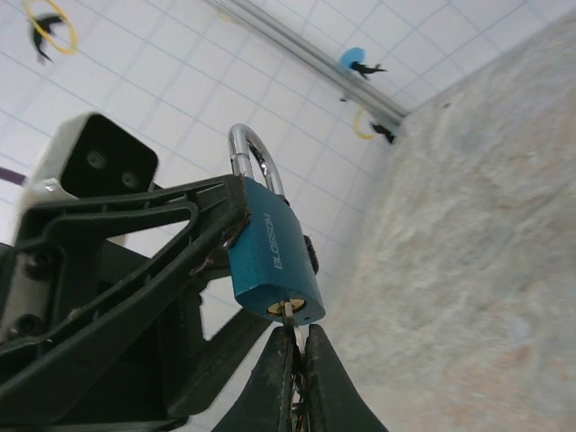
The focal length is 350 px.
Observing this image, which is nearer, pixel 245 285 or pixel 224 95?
pixel 245 285

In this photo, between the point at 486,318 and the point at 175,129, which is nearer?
the point at 486,318

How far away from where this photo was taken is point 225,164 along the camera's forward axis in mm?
692

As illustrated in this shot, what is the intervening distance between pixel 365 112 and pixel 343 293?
42.8 cm

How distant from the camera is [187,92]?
2.238 feet

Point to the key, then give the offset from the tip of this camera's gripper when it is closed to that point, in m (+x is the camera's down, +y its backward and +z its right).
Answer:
[288, 314], offset (-0.009, 0.002, -0.003)

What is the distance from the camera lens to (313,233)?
733 millimetres

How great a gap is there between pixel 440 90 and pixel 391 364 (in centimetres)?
54.5

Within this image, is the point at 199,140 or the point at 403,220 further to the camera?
the point at 199,140

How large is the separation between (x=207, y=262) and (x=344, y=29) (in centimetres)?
70.2

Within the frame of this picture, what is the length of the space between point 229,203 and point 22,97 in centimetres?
69.9

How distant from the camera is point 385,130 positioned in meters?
0.815

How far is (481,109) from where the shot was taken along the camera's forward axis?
510mm

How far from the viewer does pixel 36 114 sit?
0.597 meters

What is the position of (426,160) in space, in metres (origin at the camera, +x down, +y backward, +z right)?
(-0.093, -0.583, 0.223)

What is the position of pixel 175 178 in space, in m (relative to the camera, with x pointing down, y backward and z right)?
(-0.071, -0.659, -0.218)

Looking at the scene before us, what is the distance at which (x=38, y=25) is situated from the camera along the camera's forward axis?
612 millimetres

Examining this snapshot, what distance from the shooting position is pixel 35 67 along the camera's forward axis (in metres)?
0.604
